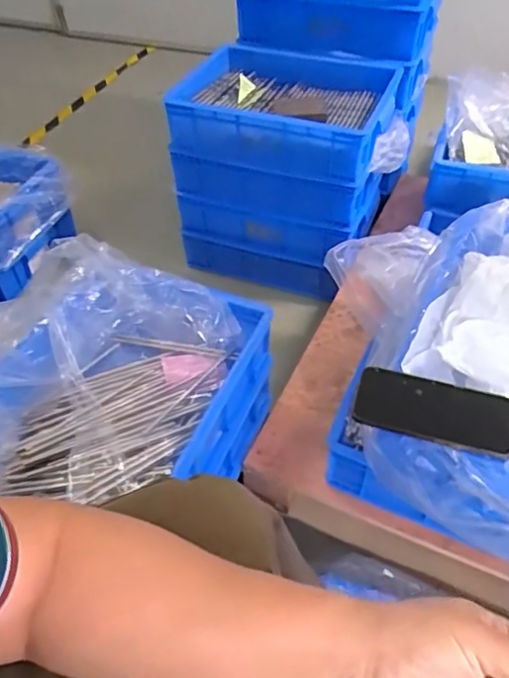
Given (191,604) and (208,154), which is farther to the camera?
(208,154)

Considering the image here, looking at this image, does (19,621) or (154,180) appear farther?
(154,180)

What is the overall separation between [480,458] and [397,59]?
2.818 feet

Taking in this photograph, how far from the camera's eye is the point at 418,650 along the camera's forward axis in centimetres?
30.9

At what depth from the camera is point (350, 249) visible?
3.264 feet

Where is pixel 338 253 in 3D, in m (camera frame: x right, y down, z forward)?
(0.148, -0.151, 0.990)

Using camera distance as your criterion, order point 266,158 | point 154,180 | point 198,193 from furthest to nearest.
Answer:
point 154,180 → point 198,193 → point 266,158

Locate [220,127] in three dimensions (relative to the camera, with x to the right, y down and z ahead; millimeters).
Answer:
(-64, -397, 1045)

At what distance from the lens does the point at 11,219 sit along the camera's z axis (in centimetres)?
125.0

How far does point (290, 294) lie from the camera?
1.258 m

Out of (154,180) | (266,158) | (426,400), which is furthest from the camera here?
(154,180)

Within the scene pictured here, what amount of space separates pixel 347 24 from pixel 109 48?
170.2cm

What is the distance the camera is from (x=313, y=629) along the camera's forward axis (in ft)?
1.055

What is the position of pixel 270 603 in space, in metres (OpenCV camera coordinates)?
(0.010, 0.154, 0.333)

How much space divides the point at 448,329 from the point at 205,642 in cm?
47.5

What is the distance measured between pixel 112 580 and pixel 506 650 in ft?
0.738

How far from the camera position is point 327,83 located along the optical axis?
1125 mm

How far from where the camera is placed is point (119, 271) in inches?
33.20

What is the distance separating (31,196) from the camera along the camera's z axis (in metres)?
1.254

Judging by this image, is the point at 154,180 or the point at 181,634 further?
the point at 154,180

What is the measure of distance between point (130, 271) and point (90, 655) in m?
0.594

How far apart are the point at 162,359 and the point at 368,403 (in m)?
0.360

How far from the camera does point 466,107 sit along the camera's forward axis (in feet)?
3.596
